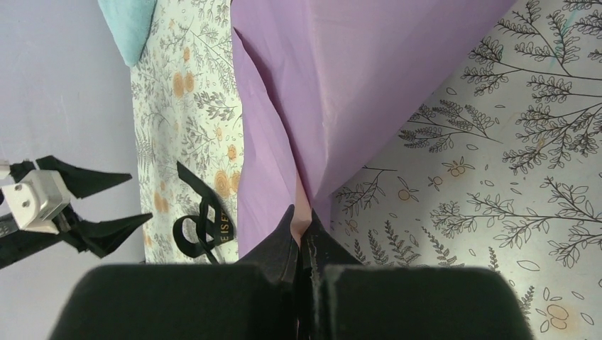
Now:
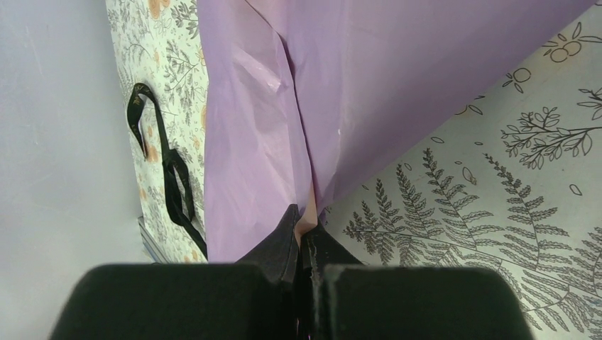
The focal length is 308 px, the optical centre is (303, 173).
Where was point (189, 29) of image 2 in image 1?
[208, 111]
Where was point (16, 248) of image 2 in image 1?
[23, 293]
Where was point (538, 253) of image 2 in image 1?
hidden
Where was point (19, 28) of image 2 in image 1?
[56, 98]
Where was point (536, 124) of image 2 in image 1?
[448, 210]
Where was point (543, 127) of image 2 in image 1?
[452, 212]
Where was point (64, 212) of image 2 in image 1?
[72, 258]
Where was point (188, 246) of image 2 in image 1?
hidden
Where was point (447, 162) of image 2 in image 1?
[400, 230]
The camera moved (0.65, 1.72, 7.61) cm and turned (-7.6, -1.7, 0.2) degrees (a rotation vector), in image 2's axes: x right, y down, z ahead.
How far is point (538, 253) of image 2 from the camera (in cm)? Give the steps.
Same point in image 1: hidden, so can't triangulate
Depth by eye ≈ 13.3 cm
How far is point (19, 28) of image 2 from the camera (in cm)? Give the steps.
Same point in image 1: (56, 98)
Lens distortion: small
Corrected for the turn = (56, 98) rotated by (7.6, 1.7, -0.2) degrees = (60, 56)
Parallax in x = 60 − 19 = 41 px
Pixels from centre = 60 − 303 = -243 px
Depth = (focal length × move right − pixels from centre × move ahead) / parallax = (308 × 0.65 − (-243) × 7.61) / 41 = (200.2 − (-1849.23)) / 41 = 2049.43 / 41 = 50.0 cm
